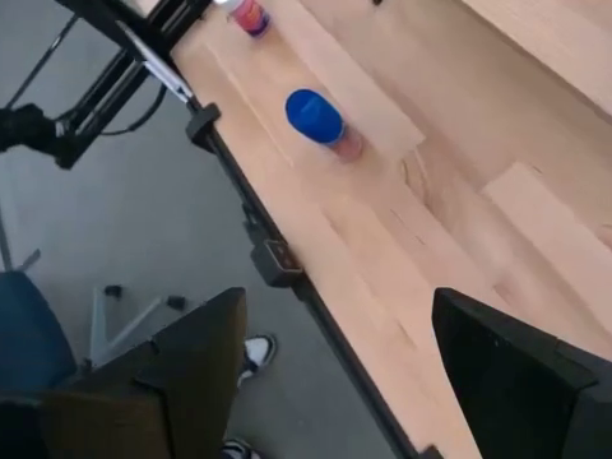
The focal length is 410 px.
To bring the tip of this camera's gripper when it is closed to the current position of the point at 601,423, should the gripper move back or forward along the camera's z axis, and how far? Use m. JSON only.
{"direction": "back", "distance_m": 0.054}

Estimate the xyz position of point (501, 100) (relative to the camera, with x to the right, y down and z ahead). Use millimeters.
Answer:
(192, -127, 406)

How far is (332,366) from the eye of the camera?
1.300 m

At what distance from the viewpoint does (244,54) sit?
0.582 meters

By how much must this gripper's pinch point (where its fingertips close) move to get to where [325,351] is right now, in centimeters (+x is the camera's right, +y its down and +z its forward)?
(5.3, 36.9, 121.1)

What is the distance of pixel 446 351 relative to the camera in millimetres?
98

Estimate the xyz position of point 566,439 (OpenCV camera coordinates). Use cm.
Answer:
(3.9, 3.1, 6.1)

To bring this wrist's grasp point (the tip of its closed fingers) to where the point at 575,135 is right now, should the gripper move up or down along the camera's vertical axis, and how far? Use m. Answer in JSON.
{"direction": "up", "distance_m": 0.103}

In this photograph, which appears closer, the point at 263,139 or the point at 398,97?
the point at 398,97

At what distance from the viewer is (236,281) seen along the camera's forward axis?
60.26 inches

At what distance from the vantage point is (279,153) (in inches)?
20.57

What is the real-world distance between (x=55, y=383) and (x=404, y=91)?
1.095 meters

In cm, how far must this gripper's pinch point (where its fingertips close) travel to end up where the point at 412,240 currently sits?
33.0

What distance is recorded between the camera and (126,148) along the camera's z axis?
1978mm

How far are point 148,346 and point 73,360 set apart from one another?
1.248 m

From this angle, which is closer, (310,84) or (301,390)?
(310,84)

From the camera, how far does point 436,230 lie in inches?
16.27

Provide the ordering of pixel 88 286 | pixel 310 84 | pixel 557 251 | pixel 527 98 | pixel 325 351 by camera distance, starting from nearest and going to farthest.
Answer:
pixel 557 251 < pixel 527 98 < pixel 310 84 < pixel 325 351 < pixel 88 286

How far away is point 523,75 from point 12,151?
2947mm

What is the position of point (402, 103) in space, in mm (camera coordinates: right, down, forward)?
(106, -138, 456)

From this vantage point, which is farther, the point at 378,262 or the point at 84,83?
the point at 84,83

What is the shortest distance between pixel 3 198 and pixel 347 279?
108.72 inches

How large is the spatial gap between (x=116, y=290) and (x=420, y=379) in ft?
5.572

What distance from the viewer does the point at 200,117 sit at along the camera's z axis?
1.930 feet

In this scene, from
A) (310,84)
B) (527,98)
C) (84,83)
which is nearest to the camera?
(527,98)

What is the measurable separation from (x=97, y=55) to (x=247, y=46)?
209.0cm

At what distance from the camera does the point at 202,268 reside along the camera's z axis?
1616mm
